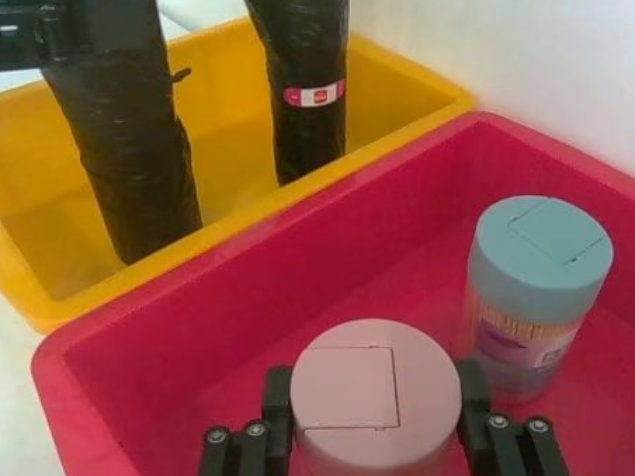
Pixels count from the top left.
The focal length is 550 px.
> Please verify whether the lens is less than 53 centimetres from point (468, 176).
yes
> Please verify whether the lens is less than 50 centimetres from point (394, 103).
yes
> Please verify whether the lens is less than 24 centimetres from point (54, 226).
no
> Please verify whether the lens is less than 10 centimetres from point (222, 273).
no
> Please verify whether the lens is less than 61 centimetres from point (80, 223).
yes
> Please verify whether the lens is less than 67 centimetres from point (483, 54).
yes
